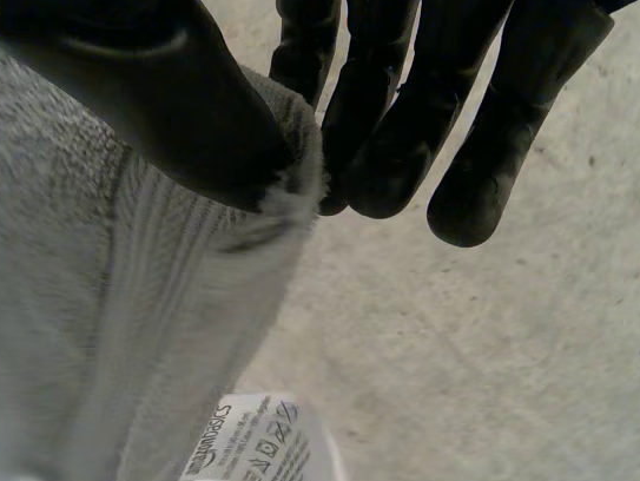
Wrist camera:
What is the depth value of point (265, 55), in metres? 0.70 meters
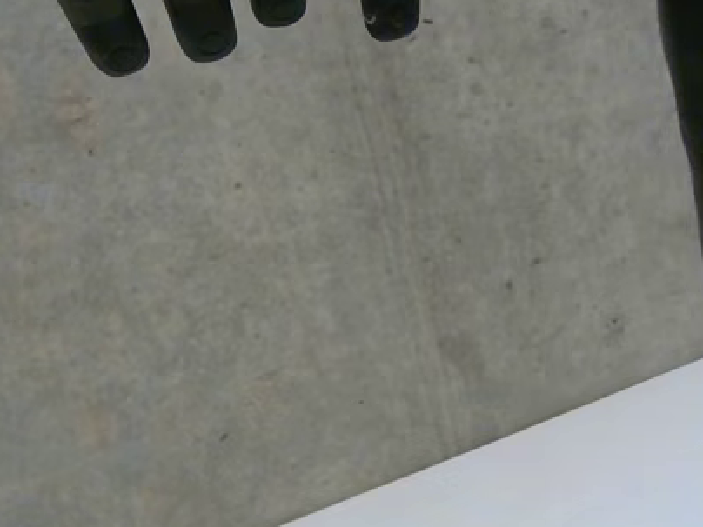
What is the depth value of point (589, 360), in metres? 0.72 meters
